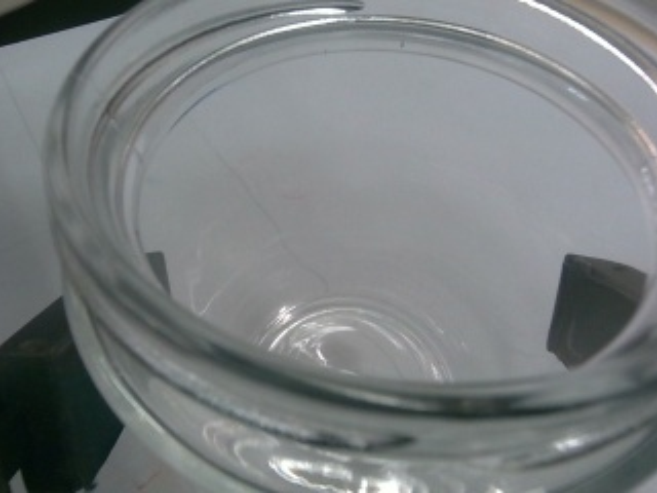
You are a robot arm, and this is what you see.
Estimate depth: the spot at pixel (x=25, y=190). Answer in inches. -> 10.5 inches.
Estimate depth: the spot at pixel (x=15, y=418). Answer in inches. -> 2.4 inches.
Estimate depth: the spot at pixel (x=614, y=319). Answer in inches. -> 3.3 inches.
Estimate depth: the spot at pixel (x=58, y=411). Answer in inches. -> 2.4 inches.
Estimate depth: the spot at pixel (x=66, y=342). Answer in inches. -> 2.5 inches.
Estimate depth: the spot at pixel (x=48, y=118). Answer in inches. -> 12.1 inches.
